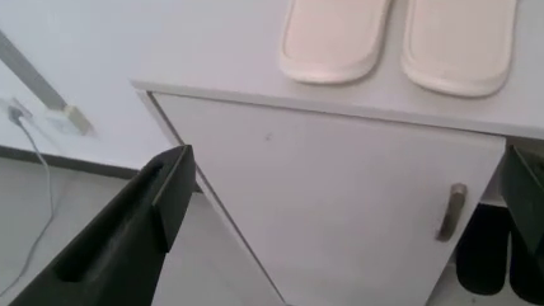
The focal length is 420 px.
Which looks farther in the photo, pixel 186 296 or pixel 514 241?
pixel 186 296

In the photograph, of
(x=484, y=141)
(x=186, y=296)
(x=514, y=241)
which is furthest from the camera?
(x=186, y=296)

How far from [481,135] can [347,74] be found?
0.102 m

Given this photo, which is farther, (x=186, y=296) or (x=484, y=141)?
(x=186, y=296)

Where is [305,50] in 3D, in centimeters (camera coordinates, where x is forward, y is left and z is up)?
(30.8, -2.5, 7.5)

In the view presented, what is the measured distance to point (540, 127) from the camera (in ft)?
0.838

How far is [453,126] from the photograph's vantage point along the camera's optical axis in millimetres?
277

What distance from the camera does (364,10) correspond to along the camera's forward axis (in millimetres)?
318

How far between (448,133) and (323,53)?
10.6cm

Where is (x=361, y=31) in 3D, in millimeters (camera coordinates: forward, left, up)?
(309, -67, 91)

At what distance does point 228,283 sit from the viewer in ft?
3.262

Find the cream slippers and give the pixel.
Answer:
(458, 28)

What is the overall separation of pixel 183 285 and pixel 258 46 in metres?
0.827

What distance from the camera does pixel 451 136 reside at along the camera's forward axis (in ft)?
0.918

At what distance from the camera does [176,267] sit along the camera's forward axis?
3.430 ft

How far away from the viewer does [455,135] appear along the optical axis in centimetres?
27.9

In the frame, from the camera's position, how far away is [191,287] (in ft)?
3.319

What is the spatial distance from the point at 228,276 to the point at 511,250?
0.645m
